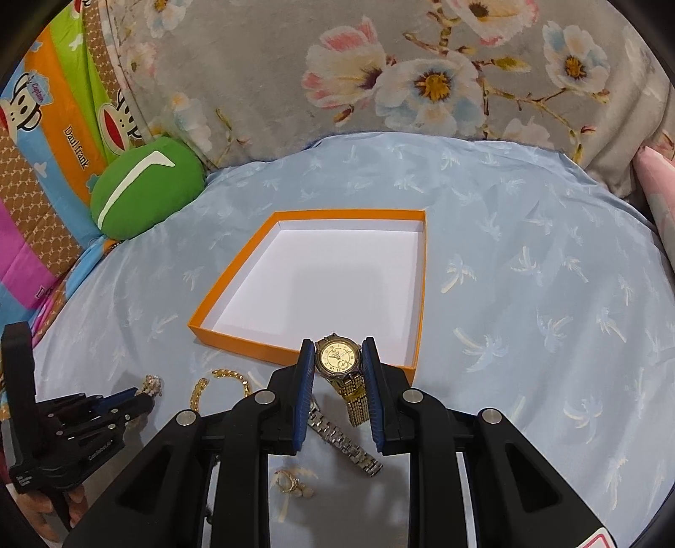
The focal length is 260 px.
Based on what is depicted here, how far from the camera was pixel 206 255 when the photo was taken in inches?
14.40

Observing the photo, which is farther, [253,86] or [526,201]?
[253,86]

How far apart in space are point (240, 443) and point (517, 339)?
0.223 meters

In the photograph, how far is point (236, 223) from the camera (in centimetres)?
41.6

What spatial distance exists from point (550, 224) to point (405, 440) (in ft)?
1.195

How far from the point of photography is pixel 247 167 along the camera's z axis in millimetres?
565

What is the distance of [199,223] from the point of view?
45.8cm

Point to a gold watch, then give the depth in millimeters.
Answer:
(338,358), 118 millimeters

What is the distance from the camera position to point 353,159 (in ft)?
1.493

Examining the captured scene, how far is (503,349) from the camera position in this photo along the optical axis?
0.597 ft

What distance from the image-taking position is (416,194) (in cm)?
37.8

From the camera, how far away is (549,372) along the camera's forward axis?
15.4cm

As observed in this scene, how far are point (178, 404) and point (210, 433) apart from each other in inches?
7.20

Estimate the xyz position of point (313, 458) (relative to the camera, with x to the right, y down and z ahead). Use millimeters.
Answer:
(-18, 121, 151)

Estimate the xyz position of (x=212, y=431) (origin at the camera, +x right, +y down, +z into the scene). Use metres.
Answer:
(-0.038, 0.045, 0.063)

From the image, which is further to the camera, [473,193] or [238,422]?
[473,193]

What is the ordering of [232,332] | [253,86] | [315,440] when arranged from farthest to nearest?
[253,86] → [232,332] → [315,440]

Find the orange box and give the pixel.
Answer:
[416,295]

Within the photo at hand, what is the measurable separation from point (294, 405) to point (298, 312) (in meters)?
0.181
